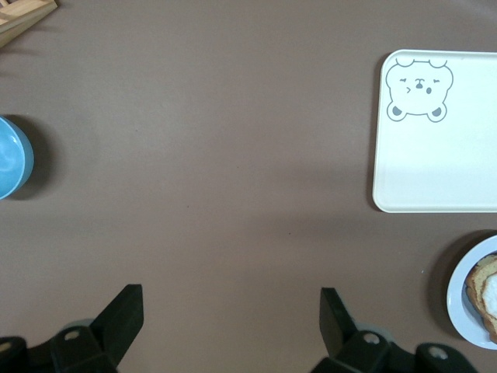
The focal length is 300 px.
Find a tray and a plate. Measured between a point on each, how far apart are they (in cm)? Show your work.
Tray: pixel (436, 162), depth: about 51.5 cm
Plate: pixel (464, 318), depth: about 53.0 cm
Offset in the image plane: about 28.1 cm
Depth offset = 53.0 - 51.5 = 1.5 cm
Straight-line distance = sqrt(offset in the image plane^2 + depth offset^2) = sqrt(28.1^2 + 1.5^2) = 28.1 cm
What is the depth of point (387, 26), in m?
0.481
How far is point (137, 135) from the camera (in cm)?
48.4
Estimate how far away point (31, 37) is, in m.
0.455
